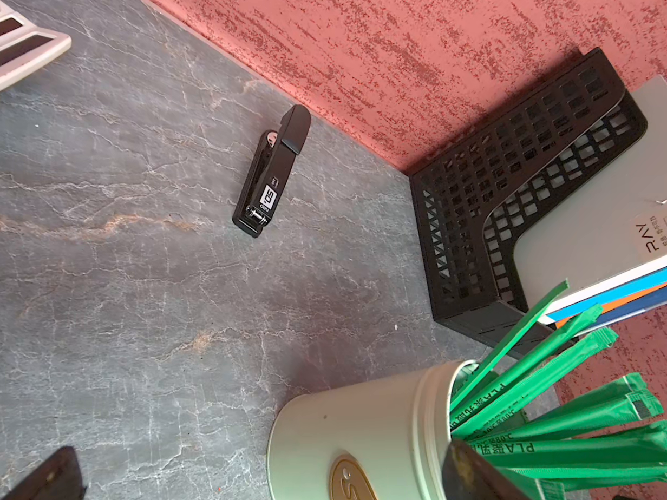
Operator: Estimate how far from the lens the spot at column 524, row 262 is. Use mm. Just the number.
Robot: 593
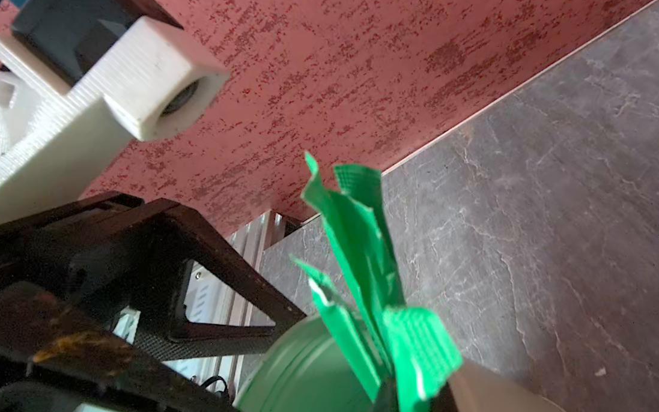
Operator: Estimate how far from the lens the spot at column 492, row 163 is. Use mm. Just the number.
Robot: 330
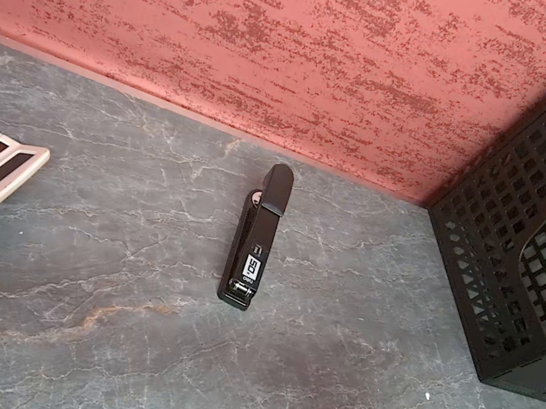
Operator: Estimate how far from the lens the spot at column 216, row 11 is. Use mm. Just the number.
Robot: 470
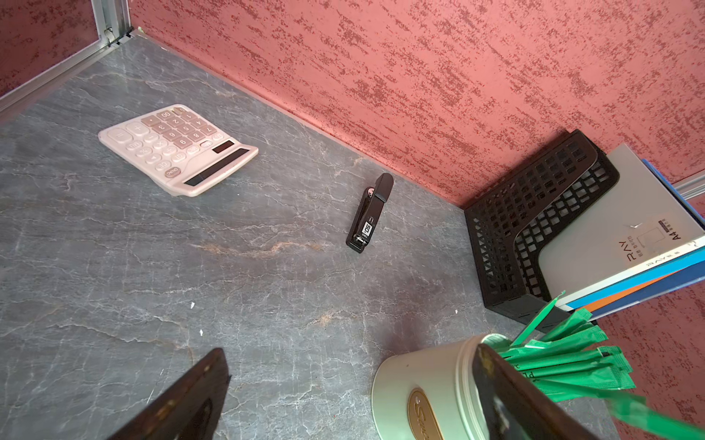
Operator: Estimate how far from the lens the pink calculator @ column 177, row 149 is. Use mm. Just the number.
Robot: 318
